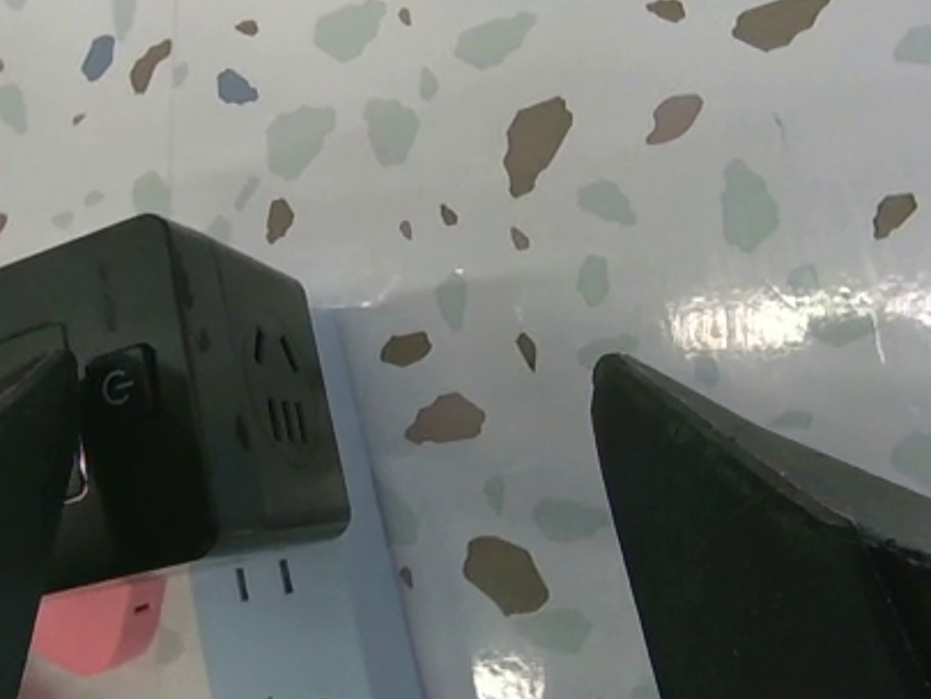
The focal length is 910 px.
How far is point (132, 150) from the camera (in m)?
0.280
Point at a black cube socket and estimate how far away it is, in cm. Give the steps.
Location: (205, 444)
Edges: (88, 234), (155, 568)
Apparent size = √((155 − 88)² + (568 − 234)²) = 341 px
Actual size ≈ 5.7 cm
Depth = focal length × actual size ÷ apparent size = 910 × 5.7 ÷ 341 = 15.2 cm
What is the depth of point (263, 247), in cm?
25.3
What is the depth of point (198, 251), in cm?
16.2
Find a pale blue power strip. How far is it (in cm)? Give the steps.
Location: (304, 628)
Edges: (196, 600), (392, 558)
Apparent size = √((392 − 196)² + (600 − 558)²) = 200 px
Actual size ≈ 4.8 cm
Depth = focal length × actual size ÷ apparent size = 910 × 4.8 ÷ 200 = 21.8 cm
